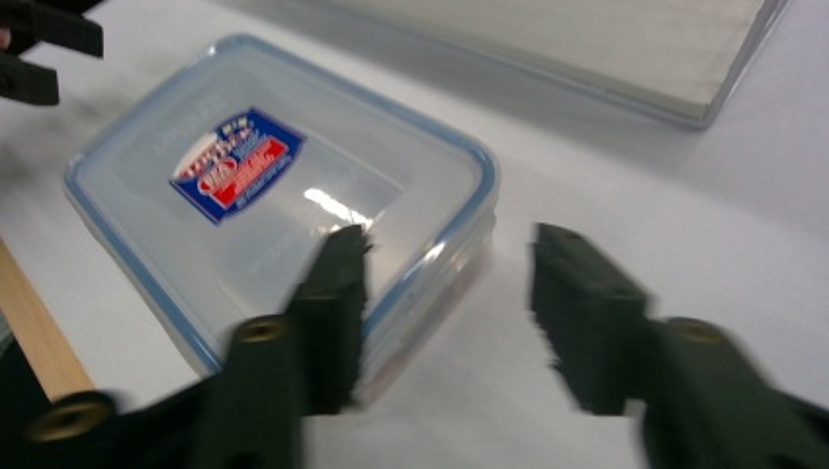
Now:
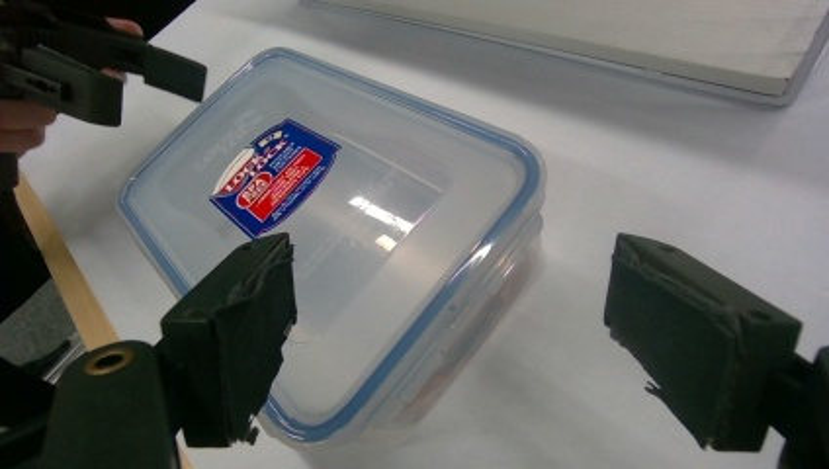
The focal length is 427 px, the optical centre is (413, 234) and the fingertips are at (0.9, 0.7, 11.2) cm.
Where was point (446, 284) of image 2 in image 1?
[404, 275]
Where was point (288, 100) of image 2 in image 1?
[253, 88]
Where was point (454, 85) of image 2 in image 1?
[416, 85]
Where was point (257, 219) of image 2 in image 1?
[220, 206]
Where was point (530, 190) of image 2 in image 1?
[486, 190]
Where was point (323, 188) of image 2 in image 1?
[288, 179]
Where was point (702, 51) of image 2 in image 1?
[640, 74]
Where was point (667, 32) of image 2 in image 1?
[611, 54]
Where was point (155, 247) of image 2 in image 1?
[108, 229]
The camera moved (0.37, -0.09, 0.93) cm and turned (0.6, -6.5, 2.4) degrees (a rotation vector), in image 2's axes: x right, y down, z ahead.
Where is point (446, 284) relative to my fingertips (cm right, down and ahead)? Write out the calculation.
Same point in image 1: (404, 275)
Lens distortion: small
With the camera's turn undone = (404, 275) rotated by (-0.6, 6.5, -2.4) degrees = (454, 279)
Shift in x = 454 - 446 = 8 px, too small to triangulate
Depth by eye ≈ 13.3 cm
Right of the camera = (x - centre x) · depth / focal length = (446 - 413) · 13.3 / 427 = 1.0 cm
Down from the camera = (y - centre y) · depth / focal length = (284 - 234) · 13.3 / 427 = 1.6 cm
Offset = (right, down, depth) - fingertips = (1.0, 1.6, 13.3) - (0.9, 0.7, 11.2) = (0.1, 0.9, 2.1) cm
Is that point where the fingertips would close? no
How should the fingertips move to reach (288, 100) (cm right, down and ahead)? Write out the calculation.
Same point in image 1: (253, 88)
Lens distortion: small
With the camera's turn undone = (253, 88) rotated by (-0.6, 6.5, -2.4) degrees = (301, 104)
Shift in x = 301 - 288 = 13 px
Pixels from centre = 301 - 413 = -112 px
Depth = (focal length · move right - pixels from centre · move ahead) / shift = (427 · 0.37 - (-112) · 0.93) / 13 = (157.99 - (-104.16)) / 13 = 262.15 / 13 = 20.2 cm
Right of the camera = (x - centre x) · depth / focal length = (288 - 413) · 20.2 / 427 = -5.9 cm
Down from the camera = (y - centre y) · depth / focal length = (100 - 234) · 20.2 / 427 = -6.3 cm
Offset = (right, down, depth) - fingertips = (-5.9, -6.3, 20.2) - (0.9, 0.7, 11.2) = (-6.8, -7.0, 9.0) cm
Is that point where the fingertips would close? no
